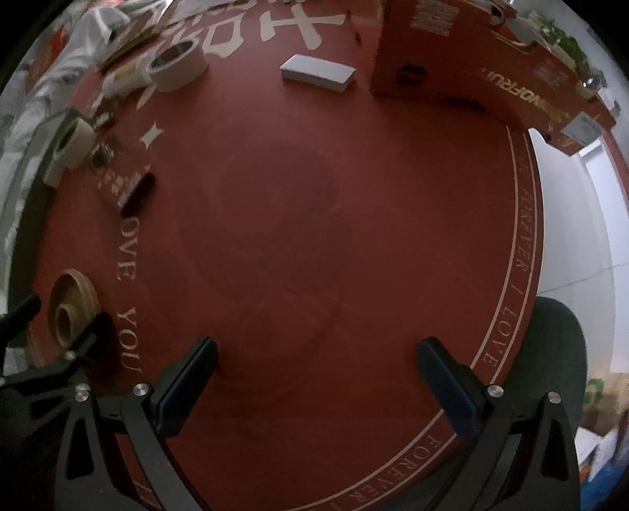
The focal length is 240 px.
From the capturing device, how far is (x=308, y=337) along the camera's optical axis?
134 mm

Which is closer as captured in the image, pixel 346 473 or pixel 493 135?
pixel 346 473

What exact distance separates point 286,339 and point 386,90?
20.1cm

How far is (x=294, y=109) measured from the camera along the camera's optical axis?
15.6 cm

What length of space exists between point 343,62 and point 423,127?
103 mm

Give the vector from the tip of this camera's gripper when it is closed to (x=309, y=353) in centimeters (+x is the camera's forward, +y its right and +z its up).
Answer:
(0.3, -0.5, -1.2)

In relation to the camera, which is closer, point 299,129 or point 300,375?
point 300,375

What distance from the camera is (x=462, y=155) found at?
0.500 ft

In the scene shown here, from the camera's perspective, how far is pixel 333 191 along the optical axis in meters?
0.146

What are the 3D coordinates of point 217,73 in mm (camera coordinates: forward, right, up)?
(165, -98, 192)

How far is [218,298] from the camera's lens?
5.36 inches

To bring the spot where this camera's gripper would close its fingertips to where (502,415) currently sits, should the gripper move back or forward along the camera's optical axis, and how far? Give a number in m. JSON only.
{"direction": "back", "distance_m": 0.079}

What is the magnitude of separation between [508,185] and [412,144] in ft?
0.313

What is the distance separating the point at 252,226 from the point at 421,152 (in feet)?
0.429

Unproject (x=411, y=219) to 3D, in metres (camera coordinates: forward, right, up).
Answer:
(0.144, 0.059, 0.032)

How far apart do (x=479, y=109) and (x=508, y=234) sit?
127mm

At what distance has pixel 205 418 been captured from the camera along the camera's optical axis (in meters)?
0.124

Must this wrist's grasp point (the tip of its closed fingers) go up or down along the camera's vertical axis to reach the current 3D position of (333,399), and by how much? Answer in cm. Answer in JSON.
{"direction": "down", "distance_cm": 4.0}

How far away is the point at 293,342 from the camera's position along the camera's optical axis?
133 millimetres

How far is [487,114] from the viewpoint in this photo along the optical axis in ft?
0.519

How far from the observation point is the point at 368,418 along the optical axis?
0.412 ft

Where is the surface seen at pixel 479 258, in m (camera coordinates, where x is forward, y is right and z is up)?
(0.141, 0.112, 0.007)

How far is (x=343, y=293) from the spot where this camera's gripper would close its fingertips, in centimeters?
2.8

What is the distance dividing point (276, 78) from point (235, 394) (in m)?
0.246
